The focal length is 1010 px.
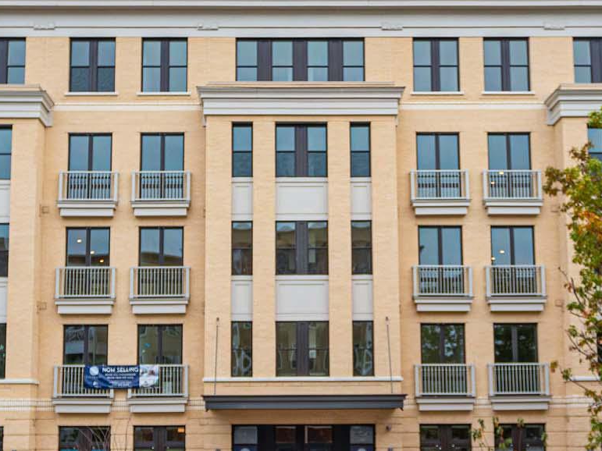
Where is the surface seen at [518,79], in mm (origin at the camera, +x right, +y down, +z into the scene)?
(7556, -5070, 34967)

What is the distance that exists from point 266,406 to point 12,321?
8.72m

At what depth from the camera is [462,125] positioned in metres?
34.5

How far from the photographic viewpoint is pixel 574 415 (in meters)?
32.4

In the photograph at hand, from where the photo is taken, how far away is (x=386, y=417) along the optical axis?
106ft

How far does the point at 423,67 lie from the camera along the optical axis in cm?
3512

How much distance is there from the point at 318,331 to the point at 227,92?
838 centimetres

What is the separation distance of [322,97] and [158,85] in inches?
234

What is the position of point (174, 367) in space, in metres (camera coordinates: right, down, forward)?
(-4.11, 4.61, 33.14)

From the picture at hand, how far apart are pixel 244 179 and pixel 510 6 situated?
11.0 metres

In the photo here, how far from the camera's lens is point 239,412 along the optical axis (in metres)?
32.2

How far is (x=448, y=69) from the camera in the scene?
115ft

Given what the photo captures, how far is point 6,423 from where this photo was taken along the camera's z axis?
3244 centimetres

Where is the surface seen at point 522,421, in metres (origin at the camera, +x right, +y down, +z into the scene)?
(7.23, 6.40, 32.77)

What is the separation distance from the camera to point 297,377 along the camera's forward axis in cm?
3242

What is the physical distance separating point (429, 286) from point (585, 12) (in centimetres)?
1108

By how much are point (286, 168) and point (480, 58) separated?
7851 mm

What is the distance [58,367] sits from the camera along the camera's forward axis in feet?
109
